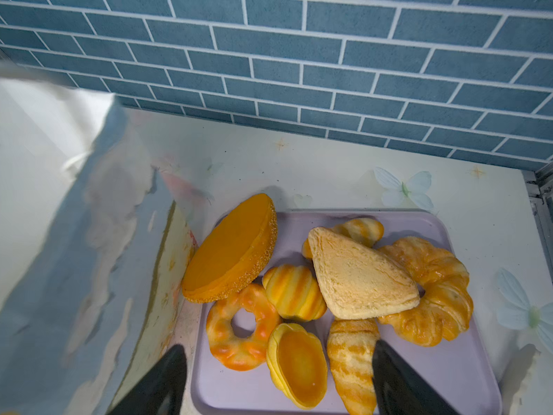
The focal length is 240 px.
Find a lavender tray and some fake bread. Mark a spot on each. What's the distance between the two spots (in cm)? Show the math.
Lavender tray: pixel (449, 374), depth ≈ 30.7 cm
Fake bread: pixel (359, 279), depth ≈ 29.8 cm
Gap in the image plane ≈ 16.9 cm
Depth gap = 30.7 − 29.8 = 0.9 cm
Total distance = √(gap in the image plane² + depth gap²) = √(16.9² + 0.9²) = 16.9 cm
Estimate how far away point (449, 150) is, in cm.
47.2
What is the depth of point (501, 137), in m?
0.423
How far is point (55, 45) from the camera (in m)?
0.507
